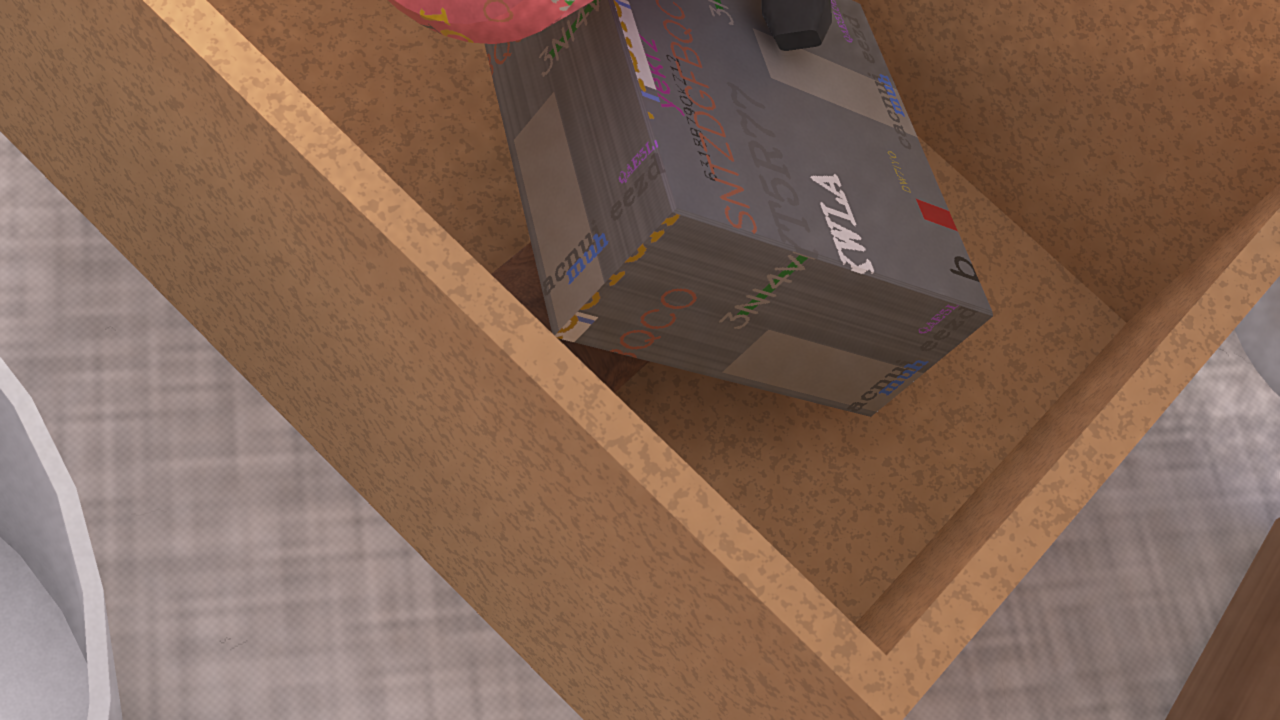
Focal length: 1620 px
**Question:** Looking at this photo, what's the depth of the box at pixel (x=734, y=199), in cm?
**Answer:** approx. 33 cm

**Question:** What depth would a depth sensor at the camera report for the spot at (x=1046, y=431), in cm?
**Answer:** approx. 38 cm

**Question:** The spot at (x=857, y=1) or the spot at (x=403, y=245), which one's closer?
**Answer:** the spot at (x=403, y=245)

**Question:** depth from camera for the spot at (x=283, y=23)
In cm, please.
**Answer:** approx. 44 cm

